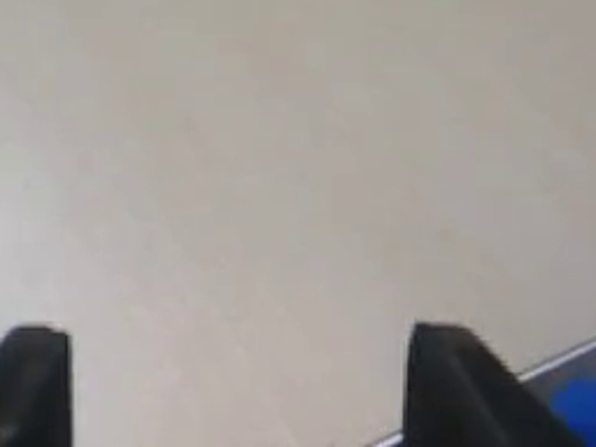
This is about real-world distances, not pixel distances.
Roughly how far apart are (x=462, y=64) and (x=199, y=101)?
0.09 meters

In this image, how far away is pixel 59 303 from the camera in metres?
0.29

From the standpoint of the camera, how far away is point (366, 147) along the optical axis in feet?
1.11

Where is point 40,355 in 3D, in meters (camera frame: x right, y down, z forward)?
(-0.024, 0.012, 0.107)

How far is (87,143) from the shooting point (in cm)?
32.8

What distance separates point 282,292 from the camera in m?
0.30

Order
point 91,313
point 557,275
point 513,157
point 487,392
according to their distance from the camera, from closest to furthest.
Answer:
1. point 487,392
2. point 91,313
3. point 557,275
4. point 513,157

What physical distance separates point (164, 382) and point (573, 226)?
0.412 feet

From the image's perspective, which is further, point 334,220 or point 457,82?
point 457,82

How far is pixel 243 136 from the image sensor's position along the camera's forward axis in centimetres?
33.6

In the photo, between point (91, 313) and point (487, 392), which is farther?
point (91, 313)

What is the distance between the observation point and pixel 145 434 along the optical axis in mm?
272

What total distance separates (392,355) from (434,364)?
0.18 meters

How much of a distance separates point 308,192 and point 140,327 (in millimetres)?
65

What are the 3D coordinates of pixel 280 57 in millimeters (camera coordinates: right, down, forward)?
(-5, -53, 361)

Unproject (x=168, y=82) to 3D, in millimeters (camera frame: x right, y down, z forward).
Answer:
(-40, -43, 348)

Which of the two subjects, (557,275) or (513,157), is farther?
(513,157)

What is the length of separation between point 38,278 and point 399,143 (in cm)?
11.4

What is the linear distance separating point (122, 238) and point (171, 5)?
0.327 feet

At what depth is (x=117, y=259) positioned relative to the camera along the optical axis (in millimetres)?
303

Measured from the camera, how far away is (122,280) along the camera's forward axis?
298 millimetres

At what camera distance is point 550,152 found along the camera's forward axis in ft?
1.14

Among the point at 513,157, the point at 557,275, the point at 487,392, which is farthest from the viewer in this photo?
the point at 513,157
